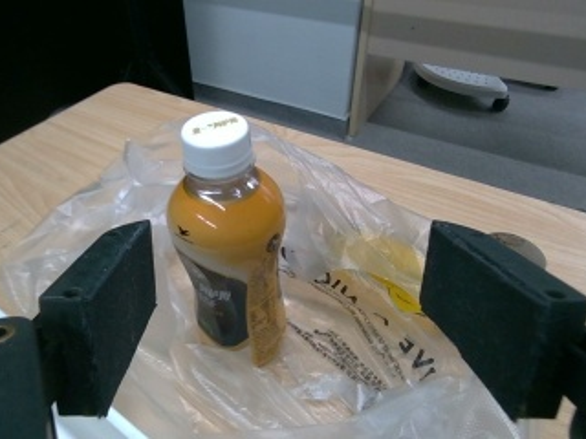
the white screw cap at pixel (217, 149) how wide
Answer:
My estimate is 28 millimeters.
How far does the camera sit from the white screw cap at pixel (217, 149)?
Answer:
Maybe 160 millimeters.
